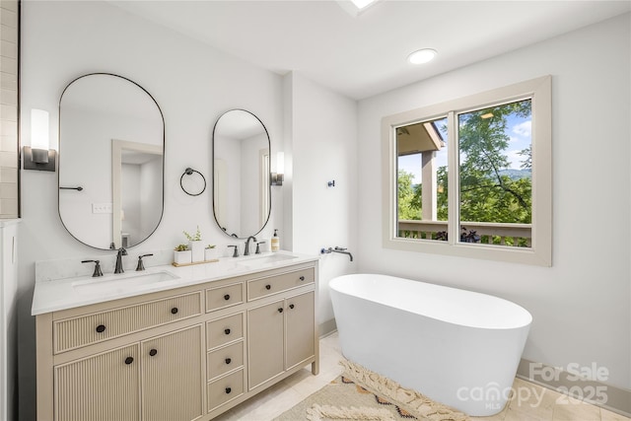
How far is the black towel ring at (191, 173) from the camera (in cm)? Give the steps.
Edge pixels: (191, 167), (191, 196)
Physical size: about 22.2 cm
Size in the image = 196 - 167 = 29 px
Focal length: about 280 px
Distance from the camera = focal length * physical size / size in the image = 280 * 22.2 / 29 = 214.3 cm
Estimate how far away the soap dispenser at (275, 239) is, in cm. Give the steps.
Edge pixels: (275, 229), (275, 251)
Physical size: about 20.8 cm
Size in the image = 251 - 229 = 22 px
Distance from the camera = focal length * physical size / size in the image = 280 * 20.8 / 22 = 264.7 cm
